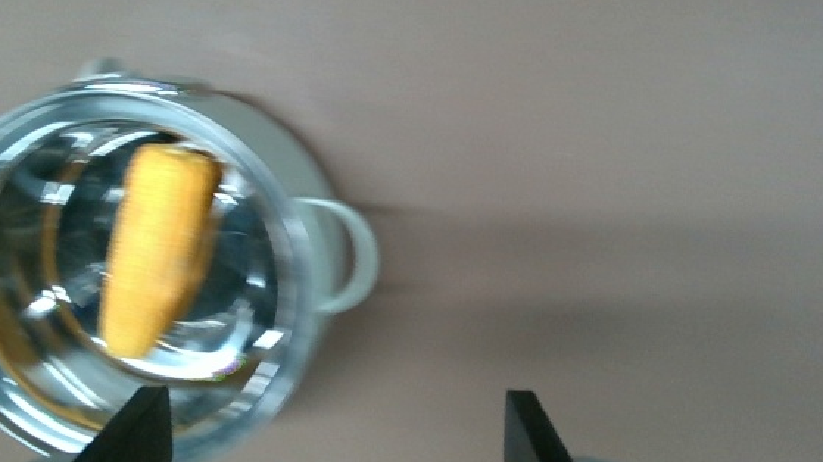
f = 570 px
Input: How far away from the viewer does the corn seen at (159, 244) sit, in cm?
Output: 37 cm
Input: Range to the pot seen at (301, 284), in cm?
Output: 33 cm
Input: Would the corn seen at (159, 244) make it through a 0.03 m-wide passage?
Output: No
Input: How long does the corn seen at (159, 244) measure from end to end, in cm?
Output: 15 cm
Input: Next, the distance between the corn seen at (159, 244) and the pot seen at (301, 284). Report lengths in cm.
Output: 11 cm
